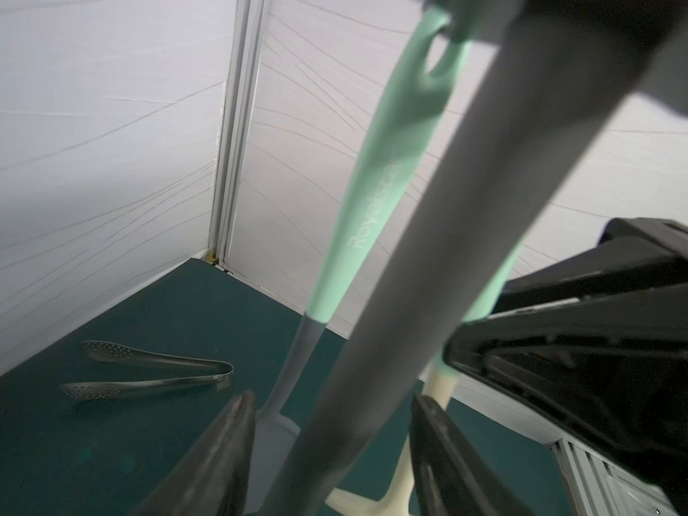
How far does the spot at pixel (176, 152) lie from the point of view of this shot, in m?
0.405 metres
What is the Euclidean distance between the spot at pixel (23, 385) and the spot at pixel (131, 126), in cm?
29.3 centimetres
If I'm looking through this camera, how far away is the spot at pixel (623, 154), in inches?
13.5 inches
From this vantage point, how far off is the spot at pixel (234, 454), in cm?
7.5 centimetres
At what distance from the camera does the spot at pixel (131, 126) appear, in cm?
32.9 centimetres
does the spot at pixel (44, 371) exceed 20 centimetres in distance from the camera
yes
